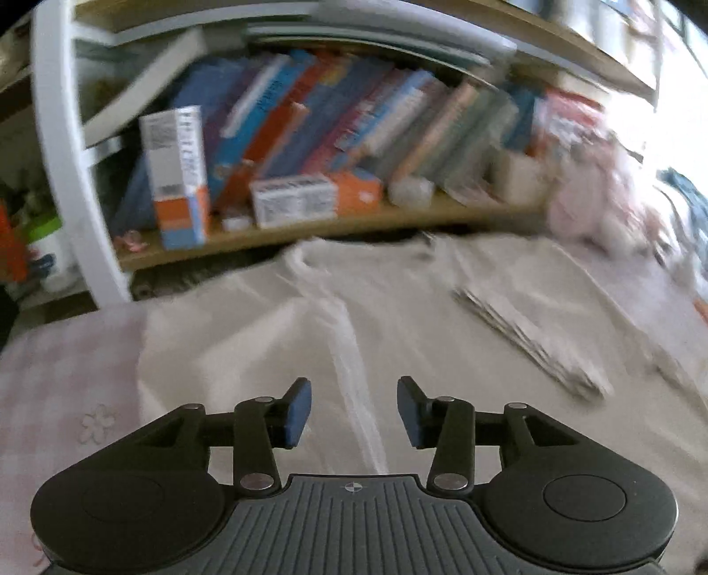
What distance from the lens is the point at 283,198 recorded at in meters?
0.323

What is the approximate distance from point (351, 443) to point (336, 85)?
357 millimetres

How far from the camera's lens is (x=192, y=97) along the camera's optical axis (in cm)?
27.7

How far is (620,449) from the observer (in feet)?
0.506

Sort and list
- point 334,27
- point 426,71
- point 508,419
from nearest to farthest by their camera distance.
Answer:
1. point 508,419
2. point 334,27
3. point 426,71

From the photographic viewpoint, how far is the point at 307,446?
0.173 m

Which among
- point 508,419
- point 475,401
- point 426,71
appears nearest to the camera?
point 508,419

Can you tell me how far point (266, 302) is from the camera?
0.911 ft

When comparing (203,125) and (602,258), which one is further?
(602,258)

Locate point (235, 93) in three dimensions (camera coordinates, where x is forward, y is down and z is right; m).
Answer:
(0.289, -0.228, -0.129)

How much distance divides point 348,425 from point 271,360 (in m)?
0.074

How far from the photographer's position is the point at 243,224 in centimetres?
32.5

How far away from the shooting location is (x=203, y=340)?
0.778 feet

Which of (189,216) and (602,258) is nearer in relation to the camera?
(189,216)

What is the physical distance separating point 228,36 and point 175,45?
61 millimetres

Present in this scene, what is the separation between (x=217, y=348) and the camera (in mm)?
232

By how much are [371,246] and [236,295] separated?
14.4 centimetres

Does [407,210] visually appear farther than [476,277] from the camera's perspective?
Yes

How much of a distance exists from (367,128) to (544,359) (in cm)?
31.7

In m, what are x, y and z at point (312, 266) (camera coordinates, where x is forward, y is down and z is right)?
(0.312, -0.036, -0.040)

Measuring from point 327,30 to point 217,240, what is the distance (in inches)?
9.87

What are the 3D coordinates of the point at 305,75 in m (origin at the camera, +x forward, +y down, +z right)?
(0.301, -0.254, -0.054)

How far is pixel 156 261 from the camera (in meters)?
0.302
